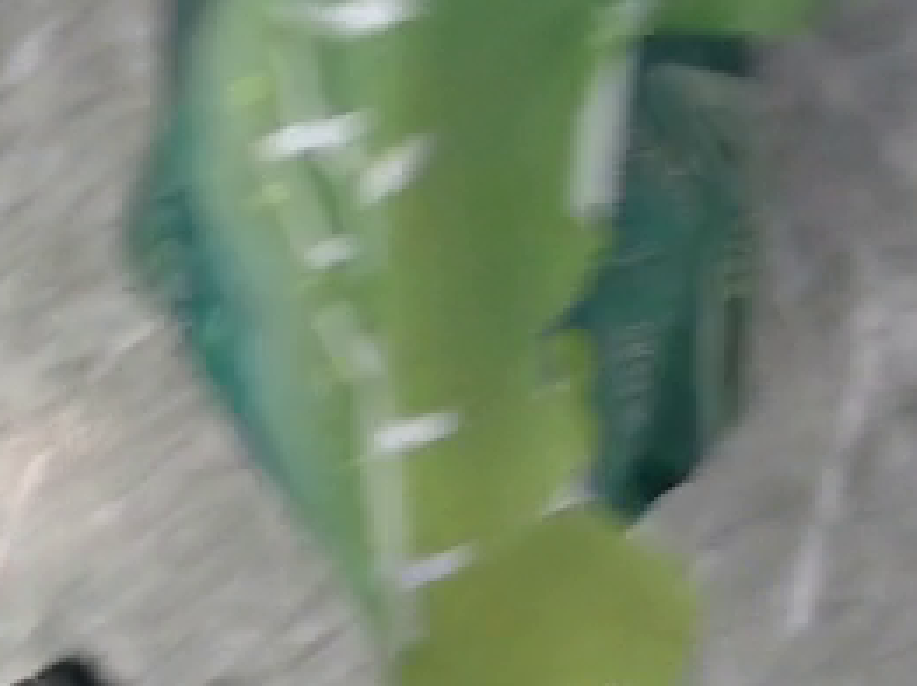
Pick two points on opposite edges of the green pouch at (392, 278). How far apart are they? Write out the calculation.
Real size ≈ 11.1 cm
Edge pixels: (142, 267), (751, 294)
Size in the image = √((751 − 142)² + (294 − 267)²) = 610 px
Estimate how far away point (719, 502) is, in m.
0.345
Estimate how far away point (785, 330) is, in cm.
34.0
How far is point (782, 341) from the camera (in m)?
0.340
